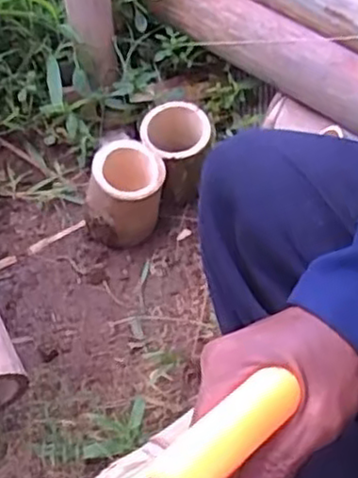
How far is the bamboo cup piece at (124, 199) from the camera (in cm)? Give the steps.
Opposite edges: (124, 138), (124, 247)
Actual span: about 12.3 cm
Apparent span = 247 - 138 = 109 px
Focal length: about 680 px
Depth = focal length * actual span / apparent span = 680 * 12.3 / 109 = 76.7 cm
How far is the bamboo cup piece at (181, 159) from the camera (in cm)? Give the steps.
Opposite edges: (178, 101), (178, 206)
Actual span: about 12.5 cm
Apparent span = 206 - 101 = 105 px
Depth = focal length * actual span / apparent span = 680 * 12.5 / 105 = 81.0 cm
